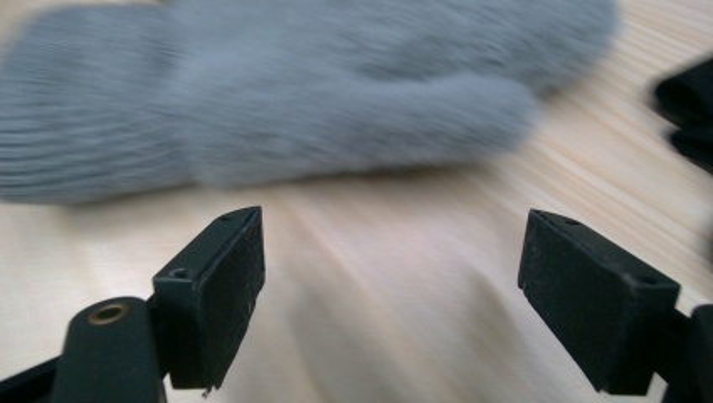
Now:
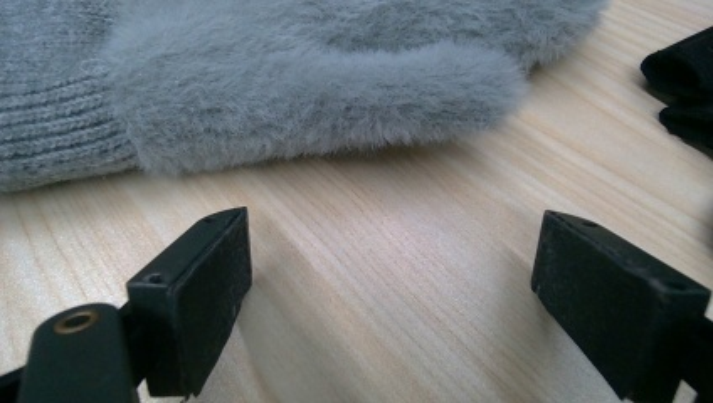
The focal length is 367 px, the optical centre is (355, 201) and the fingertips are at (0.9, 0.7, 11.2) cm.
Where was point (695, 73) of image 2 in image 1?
[700, 98]
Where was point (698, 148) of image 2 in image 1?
[702, 166]
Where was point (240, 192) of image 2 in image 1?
[284, 204]
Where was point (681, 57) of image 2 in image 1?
[690, 85]
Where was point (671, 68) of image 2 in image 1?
[680, 93]
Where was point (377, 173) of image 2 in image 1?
[404, 189]
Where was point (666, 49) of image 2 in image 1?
[677, 77]
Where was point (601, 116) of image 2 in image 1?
[613, 136]
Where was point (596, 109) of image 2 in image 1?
[608, 130]
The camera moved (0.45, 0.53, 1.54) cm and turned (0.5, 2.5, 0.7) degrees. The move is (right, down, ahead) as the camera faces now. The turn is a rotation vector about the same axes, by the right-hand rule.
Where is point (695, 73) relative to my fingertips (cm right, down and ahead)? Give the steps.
In image 1: (700, 98)
Lens distortion: small
Without the rotation = (700, 98) rotated by (-0.5, -2.5, -0.7) degrees = (669, 101)
Shift in y = 101 − 73 = 28 px
Pixels from centre = 101 − 201 = -100 px
Depth = (focal length × move down − pixels from centre × move ahead) / shift = (367 × 0.53 − (-100) × 1.54) / 28 = (194.51 − (-154)) / 28 = 348.51 / 28 = 12.4 cm
Right of the camera = (x − centre x) × depth / focal length = (695 − 355) × 12.4 / 367 = 11.5 cm
Down from the camera = (y − centre y) × depth / focal length = (73 − 201) × 12.4 / 367 = -4.3 cm
From the fingertips = (right, down, depth) − fingertips = (11.5, -4.3, 12.4) − (0.9, 0.7, 11.2) = (10.6, -5.0, 1.2) cm
Would closing now pinch that exact spot? no
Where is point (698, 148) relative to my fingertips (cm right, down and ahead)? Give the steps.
In image 1: (702, 166)
Lens distortion: small
Without the rotation = (702, 166) rotated by (-0.5, -2.5, -0.7) degrees = (672, 167)
Shift in x = 672 − 698 = -26 px
Pixels from centre = 672 − 355 = 317 px
Depth = (focal length × move right − pixels from centre × move ahead) / shift = (367 × 0.45 − 317 × 1.54) / (-26) = (165.15 − 488.18) / (-26) = -323.03 / (-26) = 12.4 cm
Right of the camera = (x − centre x) × depth / focal length = (698 − 355) × 12.4 / 367 = 11.6 cm
Down from the camera = (y − centre y) × depth / focal length = (148 − 201) × 12.4 / 367 = -1.8 cm
From the fingertips = (right, down, depth) − fingertips = (11.6, -1.8, 12.4) − (0.9, 0.7, 11.2) = (10.7, -2.5, 1.2) cm
Would closing now pinch that exact spot? no
